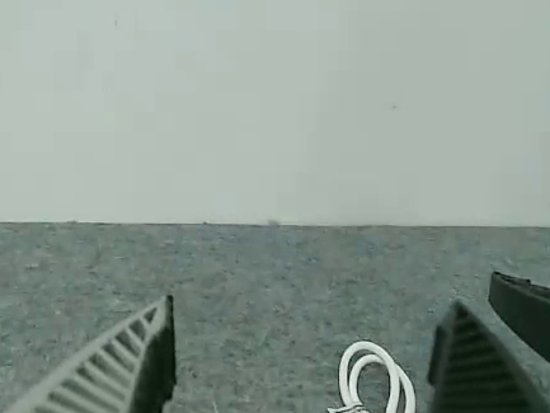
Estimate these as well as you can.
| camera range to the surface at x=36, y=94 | 46 cm |
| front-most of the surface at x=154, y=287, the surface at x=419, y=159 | the surface at x=154, y=287 |
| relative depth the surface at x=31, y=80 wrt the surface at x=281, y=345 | 8 cm |
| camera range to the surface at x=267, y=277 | 43 cm |
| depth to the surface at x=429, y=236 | 52 cm |
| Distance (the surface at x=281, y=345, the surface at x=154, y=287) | 10 cm |
